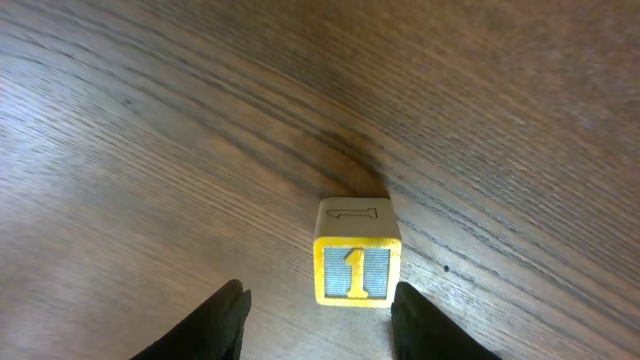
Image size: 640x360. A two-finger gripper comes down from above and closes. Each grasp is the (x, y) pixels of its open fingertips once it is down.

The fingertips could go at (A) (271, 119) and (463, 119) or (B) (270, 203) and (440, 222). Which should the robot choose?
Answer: B

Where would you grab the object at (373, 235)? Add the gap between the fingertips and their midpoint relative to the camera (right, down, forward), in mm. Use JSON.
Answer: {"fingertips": [[293, 236], [413, 237]], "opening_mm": 51, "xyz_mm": [15, 25, 139]}

